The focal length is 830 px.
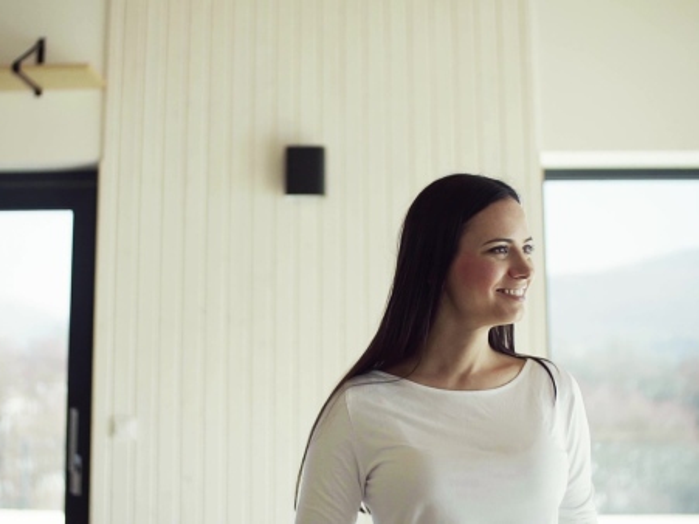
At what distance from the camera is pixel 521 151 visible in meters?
2.94

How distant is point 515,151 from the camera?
9.65 feet

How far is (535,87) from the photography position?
298cm

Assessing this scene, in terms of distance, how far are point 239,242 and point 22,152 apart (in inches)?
34.9

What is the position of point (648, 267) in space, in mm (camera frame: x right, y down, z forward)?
(1116, 20, 3157)

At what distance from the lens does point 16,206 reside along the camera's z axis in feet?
10.3

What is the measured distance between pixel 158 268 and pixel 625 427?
5.86 ft

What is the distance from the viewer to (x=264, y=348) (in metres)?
2.88

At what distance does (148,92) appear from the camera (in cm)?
299

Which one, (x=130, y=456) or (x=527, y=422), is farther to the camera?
(x=130, y=456)

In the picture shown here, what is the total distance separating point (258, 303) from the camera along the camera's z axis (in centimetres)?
290

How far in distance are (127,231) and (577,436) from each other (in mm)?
1944

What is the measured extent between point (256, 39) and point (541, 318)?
1.42 metres

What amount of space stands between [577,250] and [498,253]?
1855mm

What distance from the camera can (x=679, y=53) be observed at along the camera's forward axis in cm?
307

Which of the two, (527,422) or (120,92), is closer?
(527,422)

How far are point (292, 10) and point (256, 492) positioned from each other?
1.71 metres

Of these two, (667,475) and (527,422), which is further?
(667,475)

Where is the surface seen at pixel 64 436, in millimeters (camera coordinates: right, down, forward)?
(-1060, 649, 3056)

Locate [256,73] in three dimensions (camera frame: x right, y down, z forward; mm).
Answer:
(-336, -680, 2995)

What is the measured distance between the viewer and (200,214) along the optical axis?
116 inches
